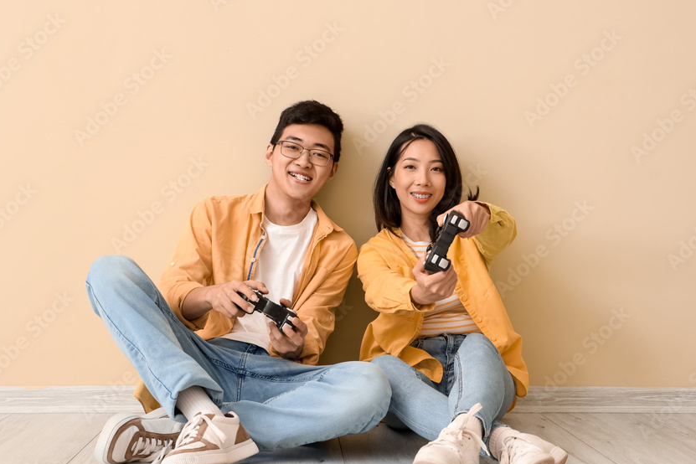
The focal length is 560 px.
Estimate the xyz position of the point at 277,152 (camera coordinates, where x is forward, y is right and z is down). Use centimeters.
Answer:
(165, -21, -23)

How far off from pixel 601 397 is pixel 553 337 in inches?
10.0

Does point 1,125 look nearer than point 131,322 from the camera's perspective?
No

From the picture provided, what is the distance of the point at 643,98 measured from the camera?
1883 mm

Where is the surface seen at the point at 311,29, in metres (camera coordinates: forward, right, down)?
(1.80, -0.12, -0.65)

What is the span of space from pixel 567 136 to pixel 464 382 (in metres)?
0.98

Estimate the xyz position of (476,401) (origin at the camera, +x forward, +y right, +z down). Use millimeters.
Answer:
(1232, 285, 376)

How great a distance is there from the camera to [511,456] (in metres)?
1.12

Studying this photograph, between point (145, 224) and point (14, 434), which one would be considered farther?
point (145, 224)

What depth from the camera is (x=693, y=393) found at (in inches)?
73.7

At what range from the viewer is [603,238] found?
1.87 metres

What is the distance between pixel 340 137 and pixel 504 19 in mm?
677

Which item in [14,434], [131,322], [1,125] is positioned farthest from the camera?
[1,125]

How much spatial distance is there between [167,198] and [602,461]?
1.42m

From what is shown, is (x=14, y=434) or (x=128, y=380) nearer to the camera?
(x=14, y=434)

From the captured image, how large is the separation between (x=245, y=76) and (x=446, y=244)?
3.00 feet

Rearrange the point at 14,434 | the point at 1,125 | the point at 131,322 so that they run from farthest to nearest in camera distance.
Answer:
1. the point at 1,125
2. the point at 14,434
3. the point at 131,322

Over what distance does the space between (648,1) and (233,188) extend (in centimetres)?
151

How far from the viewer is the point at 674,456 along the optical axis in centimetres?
137

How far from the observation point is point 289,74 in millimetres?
1796

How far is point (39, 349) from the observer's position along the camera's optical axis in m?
1.74

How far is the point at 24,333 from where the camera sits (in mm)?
1732

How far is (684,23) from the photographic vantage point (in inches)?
74.3
